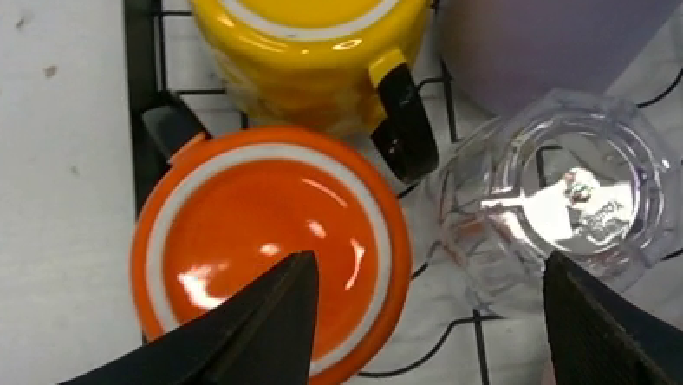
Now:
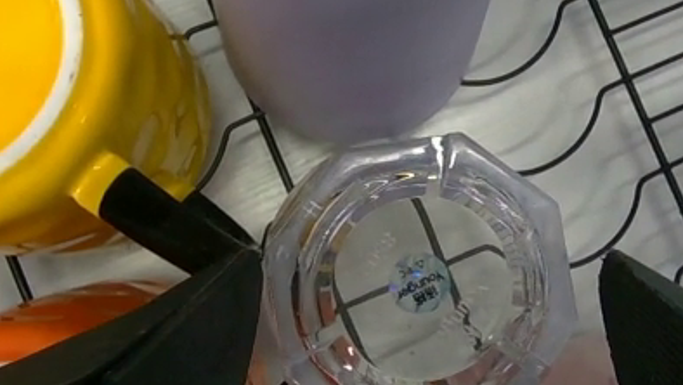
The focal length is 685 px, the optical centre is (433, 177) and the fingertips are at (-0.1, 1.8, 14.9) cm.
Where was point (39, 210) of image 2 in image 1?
[345, 70]
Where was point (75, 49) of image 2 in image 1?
out of view
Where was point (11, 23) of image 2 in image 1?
out of view
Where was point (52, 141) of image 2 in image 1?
[376, 27]
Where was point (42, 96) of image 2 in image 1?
out of view
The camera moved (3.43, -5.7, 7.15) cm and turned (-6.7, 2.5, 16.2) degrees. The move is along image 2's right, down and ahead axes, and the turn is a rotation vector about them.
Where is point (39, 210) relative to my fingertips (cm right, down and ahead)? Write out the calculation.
Same point in image 1: (345, 70)
Lens distortion: small
Corrected for the turn = (345, 70) rotated by (6.7, -2.5, -16.2) degrees = (274, 20)
Disparity in x = 274 − 39 = 235 px
Pixels from centre = 274 − 433 = -159 px
Depth = (focal length × move right − pixels from centre × move ahead) ÷ disparity = (685 × 3.43 − (-159) × 7.15) ÷ 235 = (2349.55 − (-1136.85)) ÷ 235 = 3486.4 ÷ 235 = 14.8 cm
Right of the camera = (x − centre x) × depth ÷ focal length = (39 − 433) × 14.8 ÷ 685 = -8.5 cm
Down from the camera = (y − centre y) × depth ÷ focal length = (210 − 177) × 14.8 ÷ 685 = 0.7 cm
Offset = (right, down, depth) − fingertips = (-8.5, 0.7, 14.8) − (-0.1, 1.8, 14.9) = (-8.4, -1.1, -0.1) cm
Between the fingers? no
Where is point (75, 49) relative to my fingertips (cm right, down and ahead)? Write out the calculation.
Same point in image 1: out of view, so can't triangulate
Estimated depth ≈ 13.9 cm
Right of the camera = (x − centre x) × depth ÷ focal length = (75 − 433) × 13.9 ÷ 685 = -7.3 cm
Down from the camera = (y − centre y) × depth ÷ focal length = (49 − 177) × 13.9 ÷ 685 = -2.6 cm
Offset = (right, down, depth) − fingertips = (-7.3, -2.6, 13.9) − (-0.1, 1.8, 14.9) = (-7.2, -4.4, -1.0) cm
Between the fingers? no
